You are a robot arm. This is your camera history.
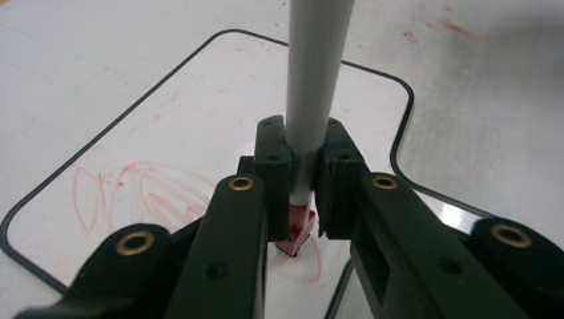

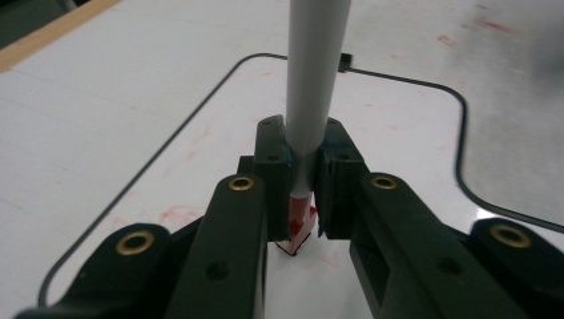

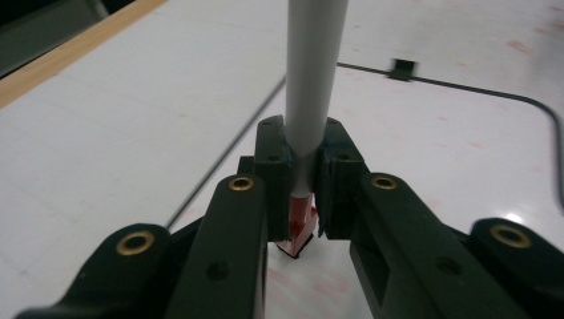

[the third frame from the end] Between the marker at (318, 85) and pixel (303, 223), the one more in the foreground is the marker at (318, 85).
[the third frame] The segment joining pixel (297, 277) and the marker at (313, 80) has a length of 83mm.
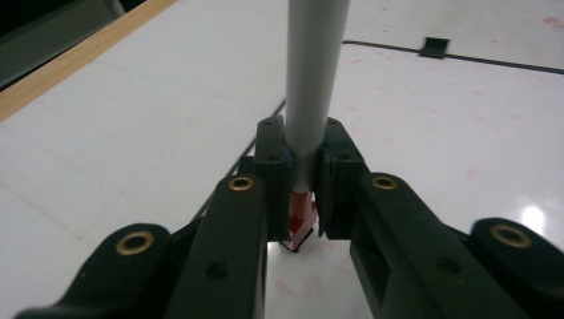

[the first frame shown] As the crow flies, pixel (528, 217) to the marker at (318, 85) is 146mm.
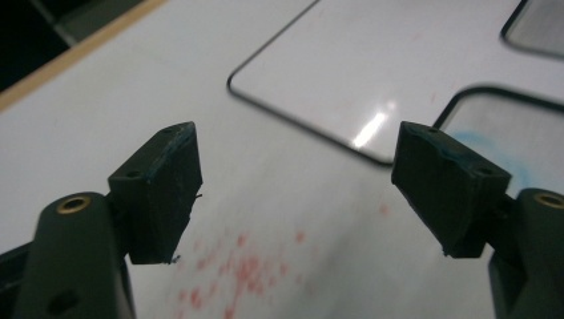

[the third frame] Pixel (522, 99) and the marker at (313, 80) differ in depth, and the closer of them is the marker at (313, 80).
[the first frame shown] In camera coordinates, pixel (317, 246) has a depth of 134mm.
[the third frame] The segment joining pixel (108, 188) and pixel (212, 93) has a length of 94mm.
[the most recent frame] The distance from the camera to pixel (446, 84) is 184mm.
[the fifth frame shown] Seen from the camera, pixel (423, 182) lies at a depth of 89mm.
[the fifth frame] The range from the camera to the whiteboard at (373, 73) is 204mm.
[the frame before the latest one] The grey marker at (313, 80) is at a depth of 74mm.
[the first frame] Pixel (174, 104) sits 187mm from the camera.
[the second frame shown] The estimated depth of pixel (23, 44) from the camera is 319mm.
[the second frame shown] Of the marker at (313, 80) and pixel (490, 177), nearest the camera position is the marker at (313, 80).
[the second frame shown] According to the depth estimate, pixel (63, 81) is 238mm from the camera.
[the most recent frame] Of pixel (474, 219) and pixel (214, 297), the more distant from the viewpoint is pixel (214, 297).
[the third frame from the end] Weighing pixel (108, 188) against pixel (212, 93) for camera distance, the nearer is pixel (108, 188).
